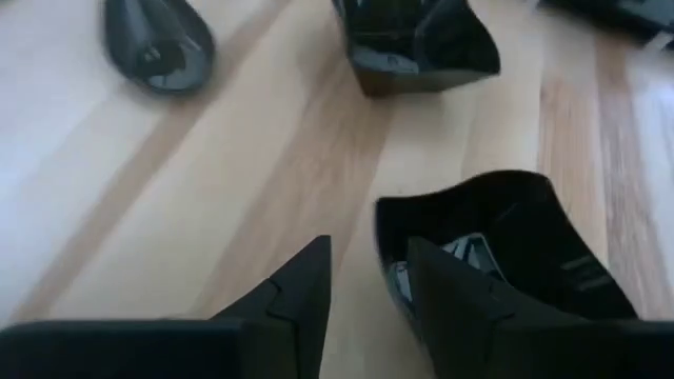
Swinging the camera right or left: which one points it more at the square wavy-edged plate at (x=517, y=247)?
[A] right
[B] left
A
A hand reaching in from which edge of the photo is more likely to knock the square wavy-edged plate at (x=517, y=247), right or left?
[A] right
[B] left
A
Hit the teardrop plate at (x=158, y=42) from its right side, as seen in the image: would it move toward the picture's middle?
[A] yes
[B] no
B
